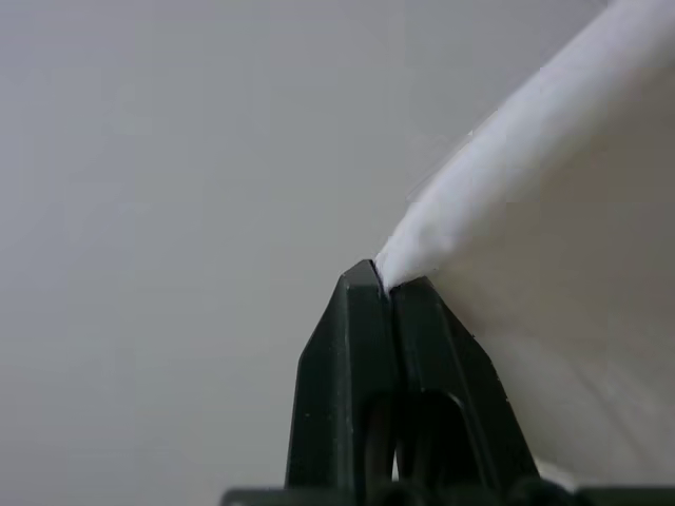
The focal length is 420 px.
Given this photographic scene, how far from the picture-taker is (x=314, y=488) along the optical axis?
0.06 metres

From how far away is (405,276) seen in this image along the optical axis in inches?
3.16

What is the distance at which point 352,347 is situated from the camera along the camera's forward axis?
68 millimetres

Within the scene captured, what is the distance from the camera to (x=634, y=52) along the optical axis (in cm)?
14.3

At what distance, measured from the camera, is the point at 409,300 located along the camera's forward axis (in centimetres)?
7.2

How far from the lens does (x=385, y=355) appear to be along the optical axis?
65 millimetres

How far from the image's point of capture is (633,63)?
0.470ft

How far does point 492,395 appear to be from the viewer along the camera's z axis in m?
0.06

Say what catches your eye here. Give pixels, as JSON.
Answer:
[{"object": "shorts", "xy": [548, 211]}]
